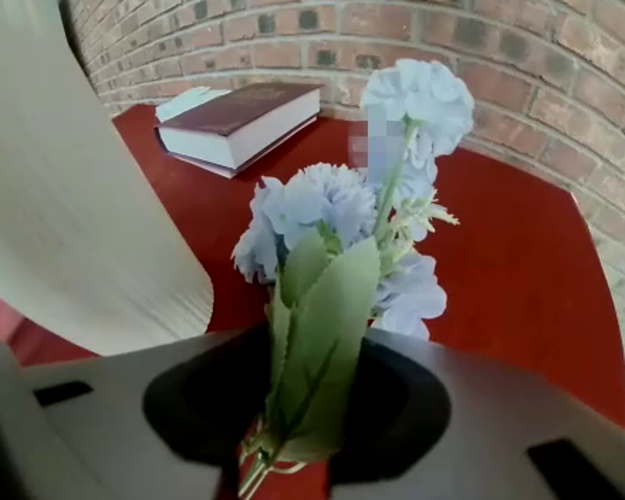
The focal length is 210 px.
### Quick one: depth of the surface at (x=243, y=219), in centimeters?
20.1 cm.

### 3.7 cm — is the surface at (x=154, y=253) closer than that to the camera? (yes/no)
No.

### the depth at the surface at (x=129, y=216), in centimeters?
7.3 cm.

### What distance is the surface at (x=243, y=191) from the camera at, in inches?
8.9 in.

